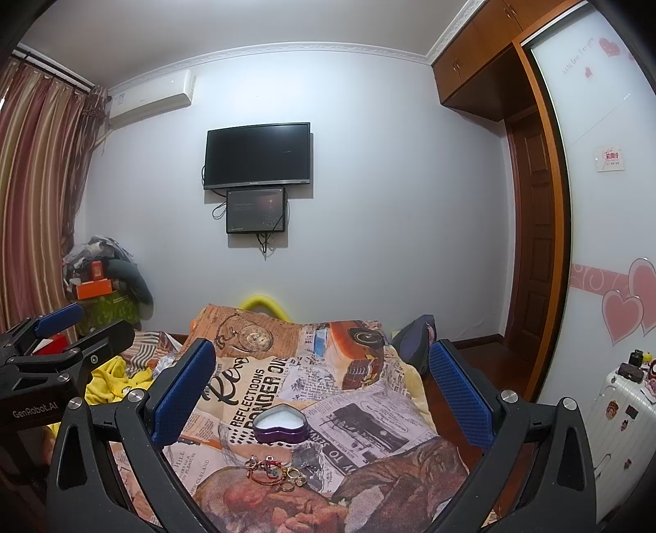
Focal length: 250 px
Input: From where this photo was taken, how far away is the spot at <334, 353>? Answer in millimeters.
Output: 880 millimeters
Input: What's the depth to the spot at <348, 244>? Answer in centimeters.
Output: 170.9 centimeters
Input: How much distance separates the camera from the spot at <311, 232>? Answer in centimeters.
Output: 168.5 centimeters
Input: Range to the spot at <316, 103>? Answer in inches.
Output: 61.2 inches
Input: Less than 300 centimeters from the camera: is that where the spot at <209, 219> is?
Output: Yes
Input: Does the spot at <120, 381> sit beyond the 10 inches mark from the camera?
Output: Yes
